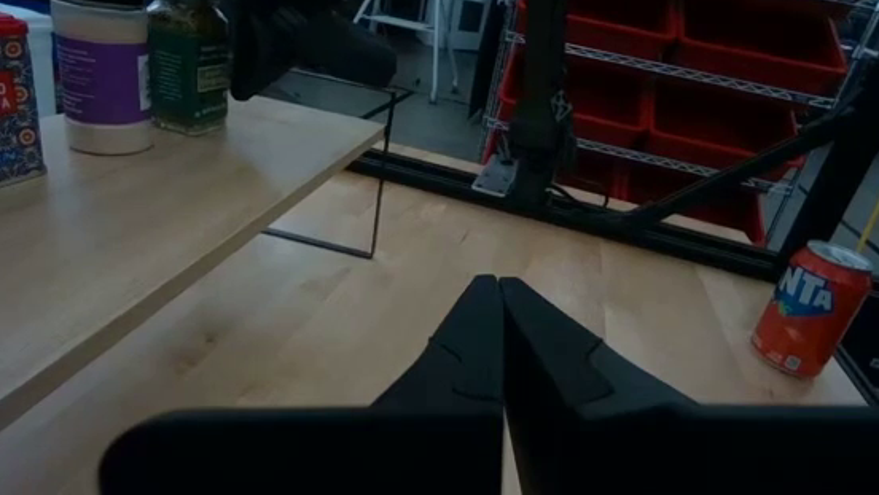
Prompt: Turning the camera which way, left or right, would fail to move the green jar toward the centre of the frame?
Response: Right.

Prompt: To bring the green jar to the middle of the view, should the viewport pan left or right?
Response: Left.

